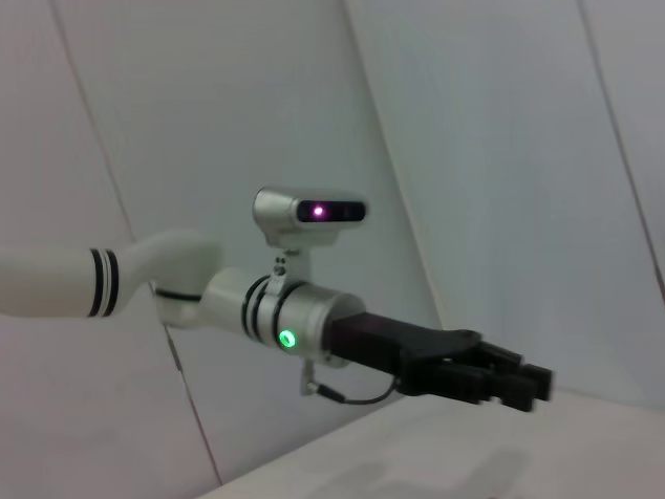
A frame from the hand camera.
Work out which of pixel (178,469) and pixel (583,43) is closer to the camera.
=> pixel (583,43)
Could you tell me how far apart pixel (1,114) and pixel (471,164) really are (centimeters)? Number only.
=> 60.8
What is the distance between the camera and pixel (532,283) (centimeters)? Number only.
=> 86.3
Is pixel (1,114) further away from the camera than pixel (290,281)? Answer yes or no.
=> Yes.
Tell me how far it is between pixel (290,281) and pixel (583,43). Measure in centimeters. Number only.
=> 41.9
